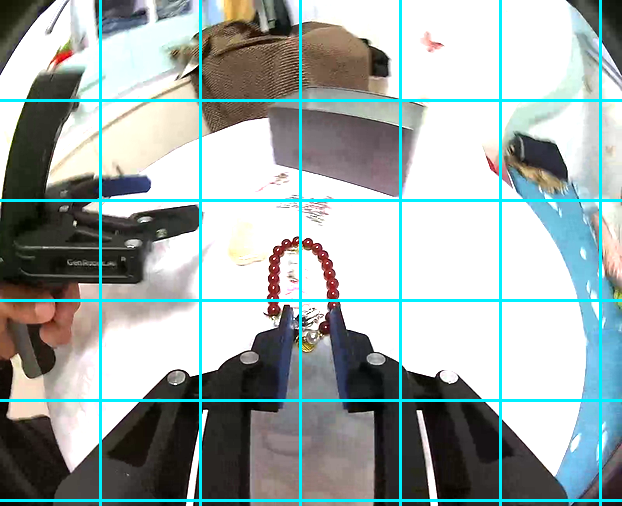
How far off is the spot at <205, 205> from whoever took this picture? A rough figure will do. about 21 centimetres
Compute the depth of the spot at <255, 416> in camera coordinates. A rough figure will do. about 10 centimetres
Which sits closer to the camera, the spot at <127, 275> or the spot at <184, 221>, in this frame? the spot at <127, 275>
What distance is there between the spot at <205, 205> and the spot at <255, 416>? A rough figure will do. about 19 centimetres
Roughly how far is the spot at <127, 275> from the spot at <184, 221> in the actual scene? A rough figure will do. about 6 centimetres
